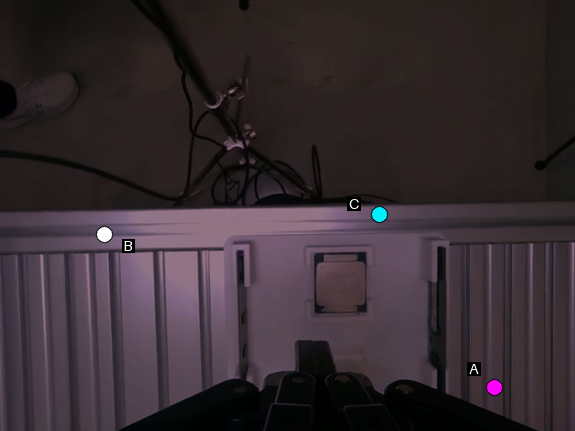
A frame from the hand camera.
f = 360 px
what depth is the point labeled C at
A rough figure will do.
Depth: 321 mm.
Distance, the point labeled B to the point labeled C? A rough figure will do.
Just about 247 mm.
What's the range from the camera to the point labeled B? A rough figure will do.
Around 312 mm.
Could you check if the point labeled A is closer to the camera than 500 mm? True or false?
true
